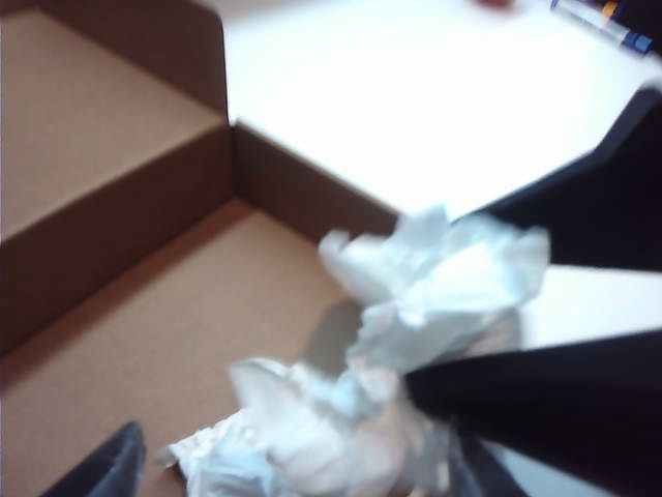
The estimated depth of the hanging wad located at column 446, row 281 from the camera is 11.8 centimetres.
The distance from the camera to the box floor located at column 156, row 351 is 23.7 centimetres.
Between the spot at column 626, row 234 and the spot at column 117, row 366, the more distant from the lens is the spot at column 117, row 366.
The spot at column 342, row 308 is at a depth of 27.0 centimetres.
